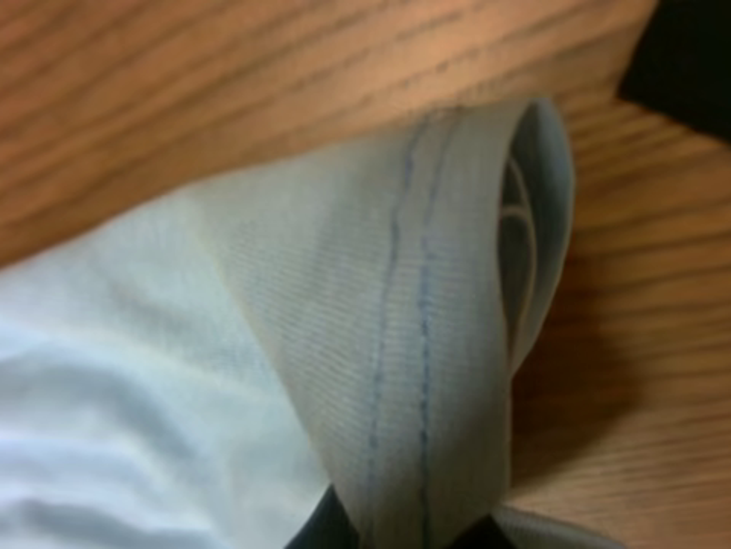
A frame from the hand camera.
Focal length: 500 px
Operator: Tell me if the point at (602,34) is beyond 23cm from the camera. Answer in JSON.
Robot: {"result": false}
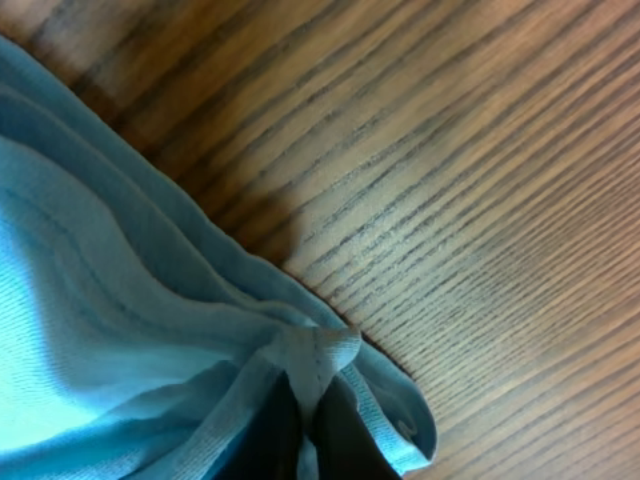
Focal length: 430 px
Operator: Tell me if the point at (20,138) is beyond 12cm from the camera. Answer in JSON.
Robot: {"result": false}
